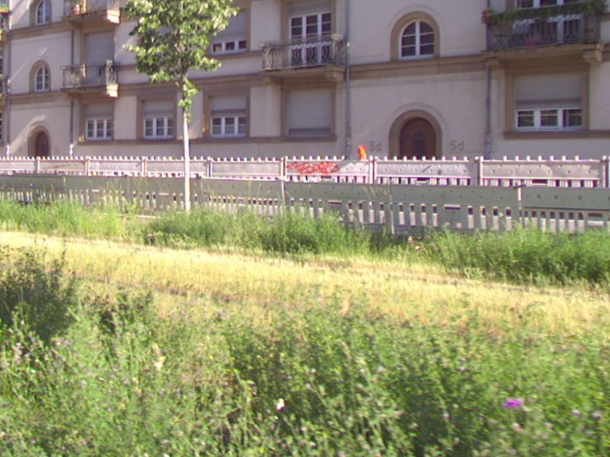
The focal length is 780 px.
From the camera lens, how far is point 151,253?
13.2m

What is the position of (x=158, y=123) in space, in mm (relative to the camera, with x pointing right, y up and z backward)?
(-6064, 4225, -31885)

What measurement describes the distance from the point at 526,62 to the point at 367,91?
5.03 metres

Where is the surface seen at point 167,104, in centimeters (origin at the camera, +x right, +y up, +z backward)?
(-560, 493, -3135)

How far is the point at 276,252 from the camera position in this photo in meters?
12.9

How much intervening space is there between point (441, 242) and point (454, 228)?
0.31m

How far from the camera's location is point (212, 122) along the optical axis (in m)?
30.2

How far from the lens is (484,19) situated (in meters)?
23.6

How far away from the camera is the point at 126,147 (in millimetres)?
32386

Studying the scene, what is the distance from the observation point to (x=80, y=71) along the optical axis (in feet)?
110

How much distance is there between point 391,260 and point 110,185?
818 cm

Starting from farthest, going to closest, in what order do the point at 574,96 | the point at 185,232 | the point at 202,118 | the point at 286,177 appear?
the point at 202,118 > the point at 574,96 > the point at 286,177 > the point at 185,232

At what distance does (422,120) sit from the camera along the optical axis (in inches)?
1011

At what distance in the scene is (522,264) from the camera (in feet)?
35.7

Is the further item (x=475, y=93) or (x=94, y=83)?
(x=94, y=83)

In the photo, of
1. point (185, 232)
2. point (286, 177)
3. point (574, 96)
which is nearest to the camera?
point (185, 232)

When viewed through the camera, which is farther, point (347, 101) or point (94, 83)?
point (94, 83)

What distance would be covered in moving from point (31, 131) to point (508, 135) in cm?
2214

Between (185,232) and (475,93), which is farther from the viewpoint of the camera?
(475,93)

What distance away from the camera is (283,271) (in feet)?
35.8

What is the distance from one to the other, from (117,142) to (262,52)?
318 inches

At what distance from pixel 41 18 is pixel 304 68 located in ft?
49.5

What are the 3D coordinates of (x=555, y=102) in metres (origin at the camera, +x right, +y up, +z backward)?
(7.04, 3.58, -23.83)
